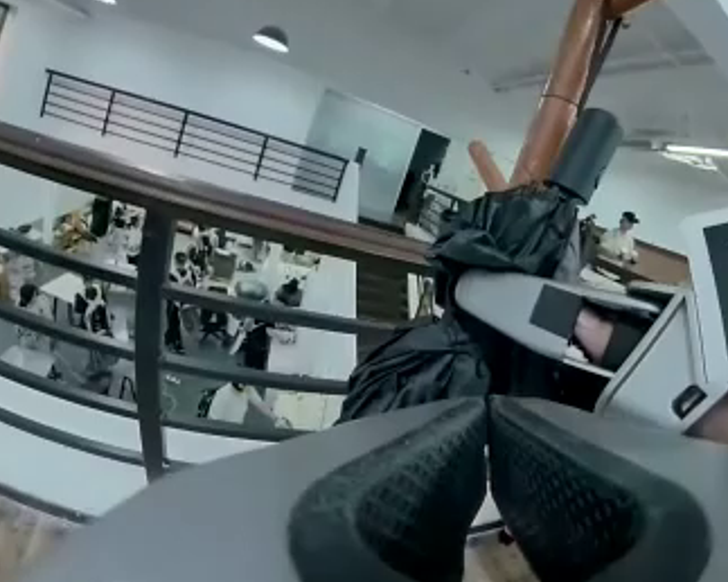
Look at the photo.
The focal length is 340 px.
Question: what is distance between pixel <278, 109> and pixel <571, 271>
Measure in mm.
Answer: 6501 mm.

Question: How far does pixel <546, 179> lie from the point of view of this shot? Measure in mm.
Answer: 196 mm.

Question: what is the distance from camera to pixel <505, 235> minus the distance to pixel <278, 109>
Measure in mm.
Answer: -5460 mm.

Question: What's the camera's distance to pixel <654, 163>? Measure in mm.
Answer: 3916 mm.

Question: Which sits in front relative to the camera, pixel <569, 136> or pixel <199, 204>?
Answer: Pixel <569, 136>.

